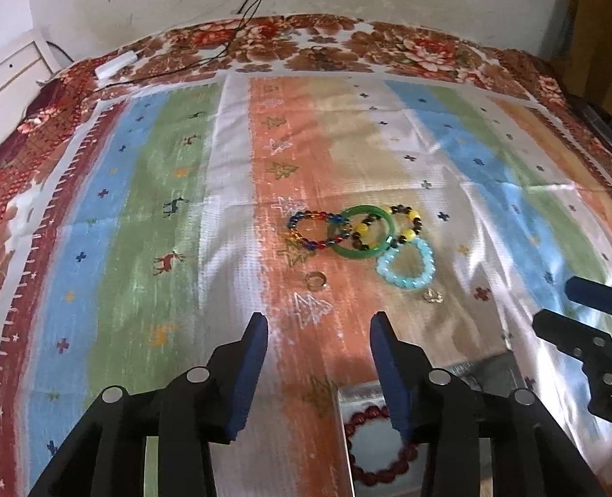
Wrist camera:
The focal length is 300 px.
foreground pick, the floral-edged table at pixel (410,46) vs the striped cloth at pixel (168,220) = striped cloth
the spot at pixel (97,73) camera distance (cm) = 61.9
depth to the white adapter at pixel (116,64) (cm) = 64.1
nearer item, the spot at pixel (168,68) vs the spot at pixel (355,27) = spot at pixel (168,68)
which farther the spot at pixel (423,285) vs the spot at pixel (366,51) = spot at pixel (366,51)
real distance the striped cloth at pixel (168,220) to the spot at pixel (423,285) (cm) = 29.7
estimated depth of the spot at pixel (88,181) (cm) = 37.3
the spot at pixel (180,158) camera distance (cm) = 40.3
